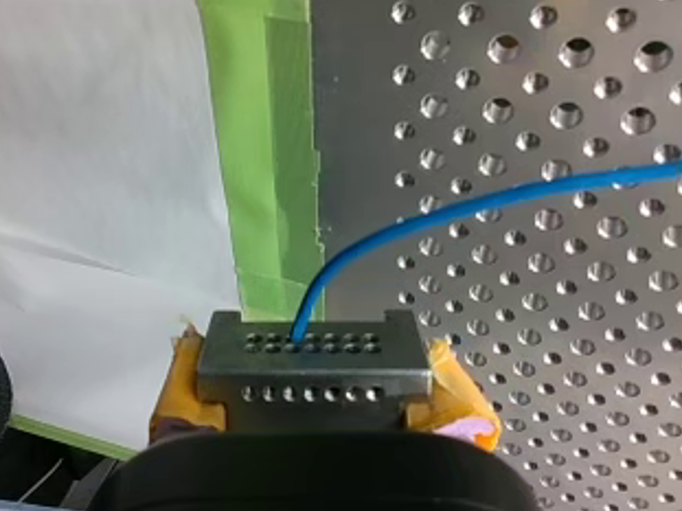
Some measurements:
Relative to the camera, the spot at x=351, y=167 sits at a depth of 24.8 cm.
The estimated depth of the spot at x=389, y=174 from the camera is 24.4 cm.
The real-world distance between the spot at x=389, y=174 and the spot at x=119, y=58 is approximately 11.5 cm.
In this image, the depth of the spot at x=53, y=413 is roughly 49.8 cm.
